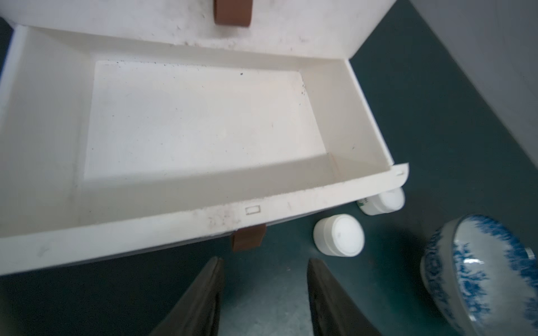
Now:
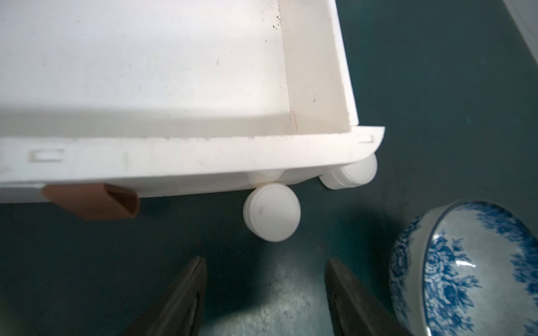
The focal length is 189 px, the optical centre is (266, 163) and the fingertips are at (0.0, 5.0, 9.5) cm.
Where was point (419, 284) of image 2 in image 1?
[453, 277]
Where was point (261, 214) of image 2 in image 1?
[339, 237]
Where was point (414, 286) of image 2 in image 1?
[450, 279]
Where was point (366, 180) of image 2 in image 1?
[399, 206]
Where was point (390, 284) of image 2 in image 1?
[429, 282]
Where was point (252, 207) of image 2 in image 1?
[333, 232]
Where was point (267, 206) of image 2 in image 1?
[343, 230]
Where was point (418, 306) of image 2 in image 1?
[456, 293]
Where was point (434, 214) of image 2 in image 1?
[450, 226]
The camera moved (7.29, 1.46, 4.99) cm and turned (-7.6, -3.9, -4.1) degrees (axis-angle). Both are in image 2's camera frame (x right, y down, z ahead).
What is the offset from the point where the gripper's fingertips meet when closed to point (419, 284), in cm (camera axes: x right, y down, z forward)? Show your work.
Same point in image 1: (453, 277)
Lens distortion: small, but non-square pixels can throw off triangulation
Depth ≈ 10.3 cm
Right of the camera ≈ 8.4 cm
Down from the camera ≈ 6.2 cm
From the fingertips = (right, down, depth) - fingertips = (8.4, 6.2, 10.3) - (0.0, 5.0, 9.5) = (8.4, 1.2, 0.8) cm
Would the fingertips close on that exact spot? no
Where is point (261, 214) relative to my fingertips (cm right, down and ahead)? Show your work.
Same point in image 1: (339, 237)
Lens distortion: small
With the camera's turn undone = (339, 237) rotated by (7.6, 3.9, 4.1) degrees = (346, 216)
Disparity in x = 346 - 261 = 85 px
Pixels from centre = 346 - 266 = 80 px
Depth = (focal length · move right - pixels from centre · move ahead) / disparity = (189 · 7.29 - 80 · 4.99) / 85 = (1377.81 - 399.2) / 85 = 978.61 / 85 = 11.5 cm
Right of the camera ≈ -0.3 cm
Down from the camera ≈ 2.9 cm
From the fingertips = (right, down, depth) - fingertips = (-0.3, 2.9, 11.5) - (0.0, 5.0, 9.5) = (-0.3, -2.1, 2.0) cm
Would the fingertips close on that exact spot? no
